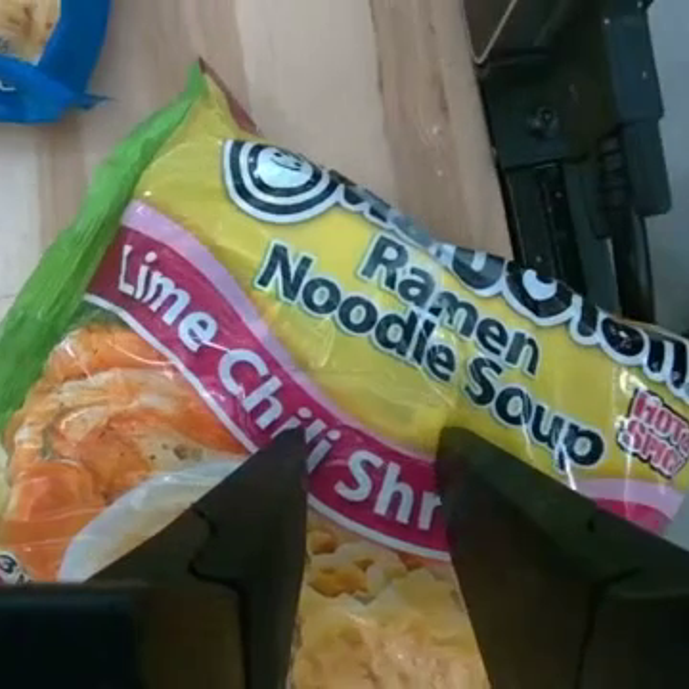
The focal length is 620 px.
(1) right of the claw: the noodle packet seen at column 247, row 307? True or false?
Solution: false
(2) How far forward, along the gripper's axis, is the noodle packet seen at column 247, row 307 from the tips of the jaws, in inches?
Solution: 0.2 inches
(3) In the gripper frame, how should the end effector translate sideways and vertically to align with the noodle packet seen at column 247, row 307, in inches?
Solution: left: 0.9 inches, then up: 1.0 inches
